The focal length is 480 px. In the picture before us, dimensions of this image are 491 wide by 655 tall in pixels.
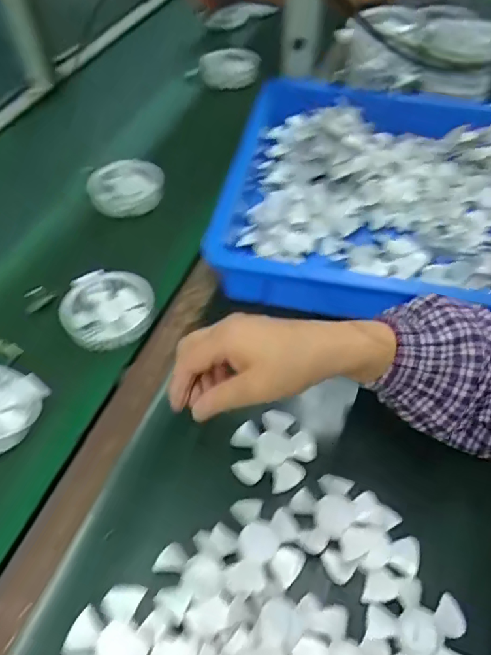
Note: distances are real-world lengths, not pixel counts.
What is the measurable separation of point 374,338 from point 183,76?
2.409 feet

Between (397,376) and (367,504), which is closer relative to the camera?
(397,376)

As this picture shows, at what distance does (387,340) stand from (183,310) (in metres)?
0.253

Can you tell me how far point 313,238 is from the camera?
0.585 metres

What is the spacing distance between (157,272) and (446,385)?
755 millimetres

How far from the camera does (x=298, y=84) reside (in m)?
0.680

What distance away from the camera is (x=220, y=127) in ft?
3.017

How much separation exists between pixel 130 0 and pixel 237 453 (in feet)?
4.765

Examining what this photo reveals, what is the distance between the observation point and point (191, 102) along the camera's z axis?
901 mm

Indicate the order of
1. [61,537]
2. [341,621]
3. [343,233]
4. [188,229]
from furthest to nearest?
1. [188,229]
2. [343,233]
3. [61,537]
4. [341,621]

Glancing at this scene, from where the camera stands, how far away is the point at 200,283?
546 millimetres

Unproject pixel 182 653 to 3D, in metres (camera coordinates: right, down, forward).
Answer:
(-0.042, 0.217, 0.321)

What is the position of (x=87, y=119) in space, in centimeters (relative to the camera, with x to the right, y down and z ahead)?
(-29.5, -38.9, 90.0)

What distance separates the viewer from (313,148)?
1.963 ft

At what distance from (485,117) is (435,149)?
0.254 ft

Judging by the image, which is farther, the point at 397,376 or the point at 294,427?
the point at 294,427

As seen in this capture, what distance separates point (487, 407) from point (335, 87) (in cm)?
51.8

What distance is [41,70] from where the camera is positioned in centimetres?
83.4

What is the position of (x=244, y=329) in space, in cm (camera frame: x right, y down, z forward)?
(-0.1, 0.1, 33.8)

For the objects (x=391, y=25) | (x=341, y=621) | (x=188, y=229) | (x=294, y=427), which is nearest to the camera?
(x=341, y=621)

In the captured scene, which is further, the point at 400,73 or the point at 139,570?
the point at 400,73

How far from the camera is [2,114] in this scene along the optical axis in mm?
861

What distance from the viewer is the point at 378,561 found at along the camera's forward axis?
374 millimetres
